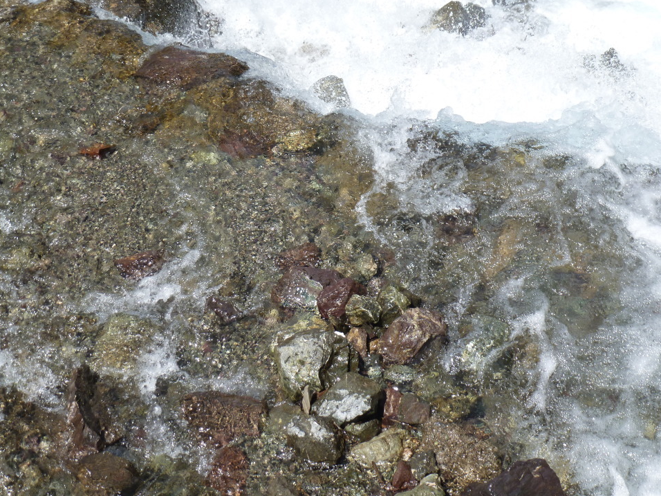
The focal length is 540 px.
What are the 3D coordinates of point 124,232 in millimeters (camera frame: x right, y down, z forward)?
(-1734, -128, 4531)

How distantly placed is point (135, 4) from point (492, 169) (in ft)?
16.6

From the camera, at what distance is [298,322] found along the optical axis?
404 cm

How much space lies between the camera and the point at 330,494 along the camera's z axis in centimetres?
323

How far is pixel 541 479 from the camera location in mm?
3149

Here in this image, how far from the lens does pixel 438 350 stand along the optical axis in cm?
386

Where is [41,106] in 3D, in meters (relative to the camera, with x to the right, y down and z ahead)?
(-2.91, -1.42, 5.44)

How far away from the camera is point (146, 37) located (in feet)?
21.8

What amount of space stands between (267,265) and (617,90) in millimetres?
4880

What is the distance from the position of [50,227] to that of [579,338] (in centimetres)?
430

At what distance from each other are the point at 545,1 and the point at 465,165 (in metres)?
4.37

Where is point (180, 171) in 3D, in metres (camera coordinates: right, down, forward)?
(-1.40, -0.72, 5.03)

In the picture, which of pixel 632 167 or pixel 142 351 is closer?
pixel 142 351

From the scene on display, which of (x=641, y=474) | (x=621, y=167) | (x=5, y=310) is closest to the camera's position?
(x=641, y=474)

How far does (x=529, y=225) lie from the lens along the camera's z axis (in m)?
4.60

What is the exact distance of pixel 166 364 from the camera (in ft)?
12.5

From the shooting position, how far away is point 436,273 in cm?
432

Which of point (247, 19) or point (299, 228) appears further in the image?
point (247, 19)

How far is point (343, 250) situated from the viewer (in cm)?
448

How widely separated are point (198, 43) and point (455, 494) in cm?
629

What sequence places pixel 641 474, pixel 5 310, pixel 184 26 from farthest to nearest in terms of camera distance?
pixel 184 26 > pixel 5 310 > pixel 641 474

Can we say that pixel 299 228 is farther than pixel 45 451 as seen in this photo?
Yes

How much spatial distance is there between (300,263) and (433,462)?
1858mm
